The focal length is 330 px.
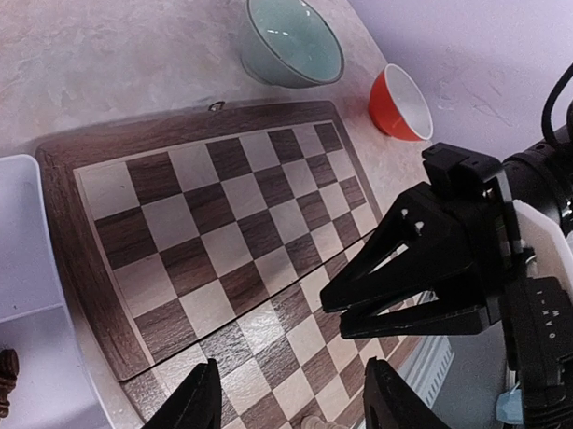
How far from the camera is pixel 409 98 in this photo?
45.0 centimetres

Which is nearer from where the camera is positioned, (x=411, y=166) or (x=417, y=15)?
(x=411, y=166)

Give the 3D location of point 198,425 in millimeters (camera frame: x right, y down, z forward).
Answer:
(-24, 56, 74)

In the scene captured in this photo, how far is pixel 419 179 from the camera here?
0.49m

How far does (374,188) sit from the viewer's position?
395mm

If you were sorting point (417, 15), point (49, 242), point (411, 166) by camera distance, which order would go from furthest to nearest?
point (417, 15) > point (411, 166) > point (49, 242)

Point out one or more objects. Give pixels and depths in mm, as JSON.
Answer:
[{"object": "teal bowl", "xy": [291, 41], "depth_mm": 318}]

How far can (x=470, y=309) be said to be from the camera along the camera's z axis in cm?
13.4

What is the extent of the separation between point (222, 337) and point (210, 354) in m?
0.01

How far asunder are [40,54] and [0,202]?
4.64 inches

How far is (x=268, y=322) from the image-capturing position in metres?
0.22

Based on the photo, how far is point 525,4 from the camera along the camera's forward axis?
389mm

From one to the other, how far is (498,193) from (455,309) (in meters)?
0.06

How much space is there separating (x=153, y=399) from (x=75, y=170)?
13.9 cm

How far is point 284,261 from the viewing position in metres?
0.24

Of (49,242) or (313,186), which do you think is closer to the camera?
(49,242)

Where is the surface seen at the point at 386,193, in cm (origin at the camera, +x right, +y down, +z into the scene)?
(12.9, -2.7, 41.1)

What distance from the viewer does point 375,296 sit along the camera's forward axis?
0.482 feet
